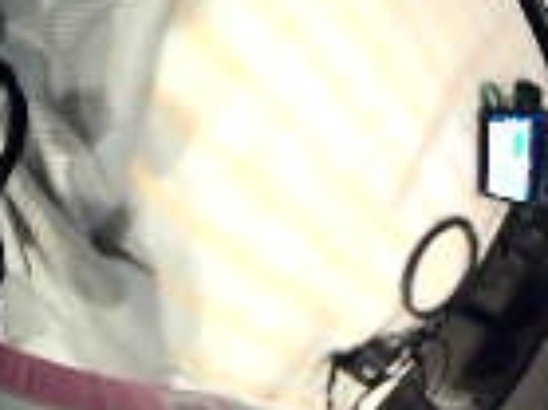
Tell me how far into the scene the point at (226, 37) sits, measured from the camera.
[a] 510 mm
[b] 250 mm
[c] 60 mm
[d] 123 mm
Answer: [b]
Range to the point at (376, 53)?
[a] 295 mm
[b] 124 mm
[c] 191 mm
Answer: [a]
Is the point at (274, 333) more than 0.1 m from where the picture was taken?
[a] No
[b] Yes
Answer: [b]
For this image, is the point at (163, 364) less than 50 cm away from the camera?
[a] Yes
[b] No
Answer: [a]
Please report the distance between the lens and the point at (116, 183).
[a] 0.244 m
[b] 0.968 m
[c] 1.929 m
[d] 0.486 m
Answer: [a]
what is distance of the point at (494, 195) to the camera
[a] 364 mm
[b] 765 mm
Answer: [a]
